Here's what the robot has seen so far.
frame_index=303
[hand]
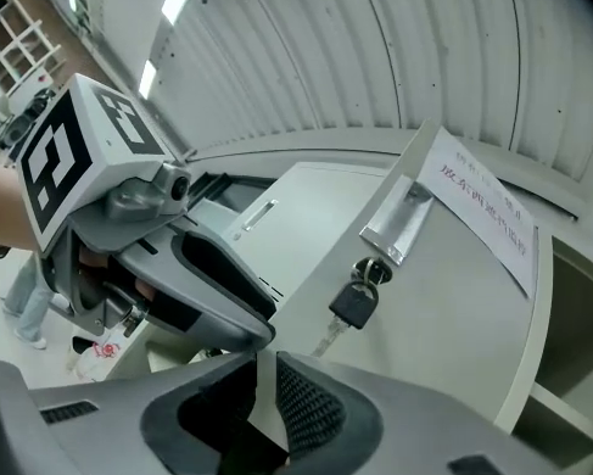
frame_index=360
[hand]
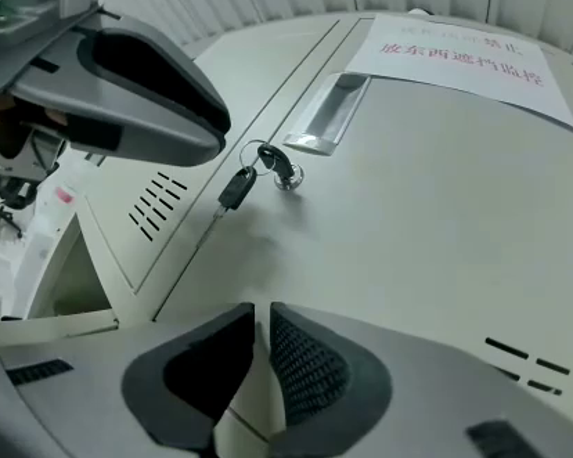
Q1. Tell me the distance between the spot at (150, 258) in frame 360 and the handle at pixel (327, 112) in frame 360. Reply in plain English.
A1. Between the spot at (150, 258) in frame 360 and the handle at pixel (327, 112) in frame 360, the distance is 0.19 meters.

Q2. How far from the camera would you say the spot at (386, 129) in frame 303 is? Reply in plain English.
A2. Judging by eye, the spot at (386, 129) in frame 303 is 1.30 meters from the camera.

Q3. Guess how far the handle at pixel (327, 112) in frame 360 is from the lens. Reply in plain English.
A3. The distance between the lens and the handle at pixel (327, 112) in frame 360 is 0.15 meters.

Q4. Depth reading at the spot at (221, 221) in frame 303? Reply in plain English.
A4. The distance from the camera to the spot at (221, 221) in frame 303 comes out to 2.16 meters.

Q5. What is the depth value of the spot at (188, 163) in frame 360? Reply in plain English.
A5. The spot at (188, 163) in frame 360 lies at roughly 0.11 meters from the camera.

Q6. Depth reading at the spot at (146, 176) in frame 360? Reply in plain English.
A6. Looking through the camera, the spot at (146, 176) in frame 360 is about 0.21 meters away.

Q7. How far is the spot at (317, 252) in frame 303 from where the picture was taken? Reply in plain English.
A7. The range from the camera to the spot at (317, 252) in frame 303 is 0.31 meters.

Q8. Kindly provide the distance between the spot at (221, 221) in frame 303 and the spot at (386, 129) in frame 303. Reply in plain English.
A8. The vector from the spot at (221, 221) in frame 303 to the spot at (386, 129) in frame 303 has a length of 1.93 meters.

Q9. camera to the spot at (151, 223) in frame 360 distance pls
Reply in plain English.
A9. The spot at (151, 223) in frame 360 sits 0.17 meters from the camera.

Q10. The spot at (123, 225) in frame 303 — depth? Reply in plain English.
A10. Looking through the camera, the spot at (123, 225) in frame 303 is about 0.09 meters away.

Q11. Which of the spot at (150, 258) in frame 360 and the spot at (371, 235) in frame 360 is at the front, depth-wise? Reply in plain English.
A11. Between the spot at (150, 258) in frame 360 and the spot at (371, 235) in frame 360, the one that comes first in depth is the spot at (371, 235) in frame 360.

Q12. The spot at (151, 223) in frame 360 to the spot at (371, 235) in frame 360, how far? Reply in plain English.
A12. Straight-line distance, the spot at (151, 223) in frame 360 to the spot at (371, 235) in frame 360: 0.18 meters.

